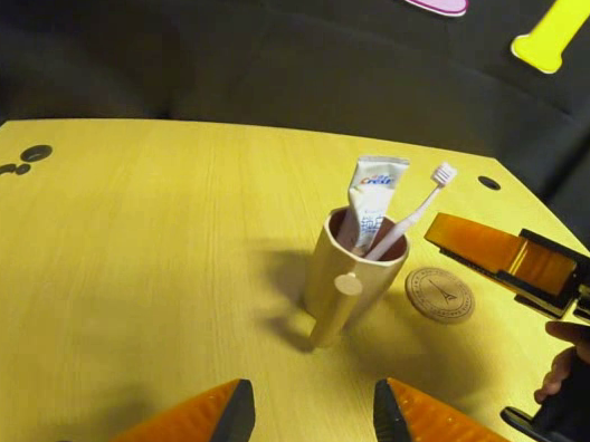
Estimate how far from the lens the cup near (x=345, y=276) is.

That's 25.3 centimeters.

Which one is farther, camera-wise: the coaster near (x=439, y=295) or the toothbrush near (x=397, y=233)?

That would be the coaster.

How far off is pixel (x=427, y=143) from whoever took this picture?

The camera is 70.2 centimeters from pixel (x=427, y=143).

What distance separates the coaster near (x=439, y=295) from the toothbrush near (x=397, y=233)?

Estimated: 15.5 centimeters.

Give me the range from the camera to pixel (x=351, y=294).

Maybe 24.2 centimeters.

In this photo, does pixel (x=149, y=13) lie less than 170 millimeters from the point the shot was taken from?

No

